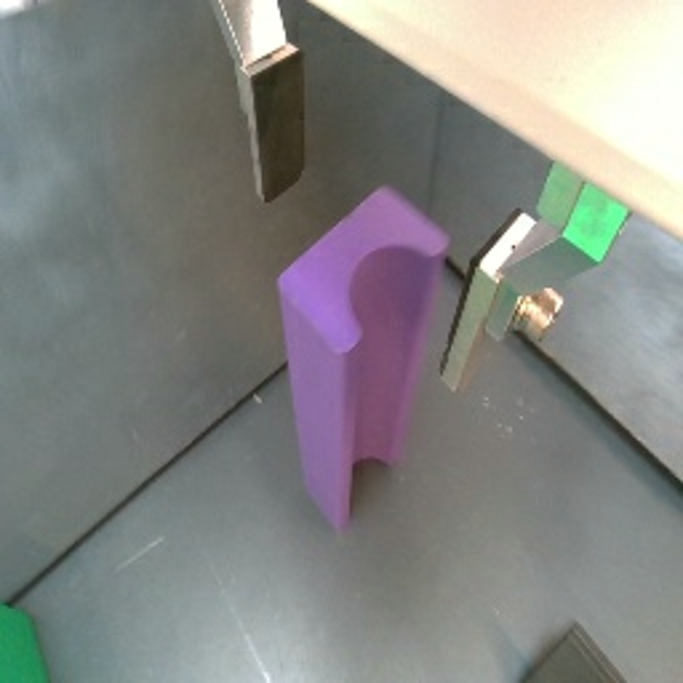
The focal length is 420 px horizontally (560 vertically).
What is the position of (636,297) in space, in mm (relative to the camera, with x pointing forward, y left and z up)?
(277, -203, 24)

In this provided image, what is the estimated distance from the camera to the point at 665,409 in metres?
0.267

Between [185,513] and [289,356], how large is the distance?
0.457 ft

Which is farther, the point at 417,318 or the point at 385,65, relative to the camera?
the point at 385,65

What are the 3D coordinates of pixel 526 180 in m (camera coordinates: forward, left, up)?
(0.317, -0.148, 0.094)

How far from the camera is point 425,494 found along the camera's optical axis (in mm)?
270

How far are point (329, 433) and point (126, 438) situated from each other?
5.79 inches

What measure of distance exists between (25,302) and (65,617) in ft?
0.449

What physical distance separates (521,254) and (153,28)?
24.7cm

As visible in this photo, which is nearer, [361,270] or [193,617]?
[361,270]

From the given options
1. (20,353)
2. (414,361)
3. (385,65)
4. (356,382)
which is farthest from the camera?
(385,65)

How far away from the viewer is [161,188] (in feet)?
0.846

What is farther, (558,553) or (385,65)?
(385,65)

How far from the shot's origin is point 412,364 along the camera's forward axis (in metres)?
0.203

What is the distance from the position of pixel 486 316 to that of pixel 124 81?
0.236 metres

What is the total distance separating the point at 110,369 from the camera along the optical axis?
252mm

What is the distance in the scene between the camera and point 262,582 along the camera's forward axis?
0.810 feet

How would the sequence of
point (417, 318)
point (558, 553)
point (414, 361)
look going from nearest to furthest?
point (417, 318) < point (414, 361) < point (558, 553)

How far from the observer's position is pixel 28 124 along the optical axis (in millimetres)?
224

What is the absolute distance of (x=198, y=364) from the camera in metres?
0.276

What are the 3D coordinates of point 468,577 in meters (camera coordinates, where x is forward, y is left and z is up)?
(0.248, -0.080, -0.104)

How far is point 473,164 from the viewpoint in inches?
13.40

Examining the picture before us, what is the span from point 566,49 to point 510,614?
0.242 m
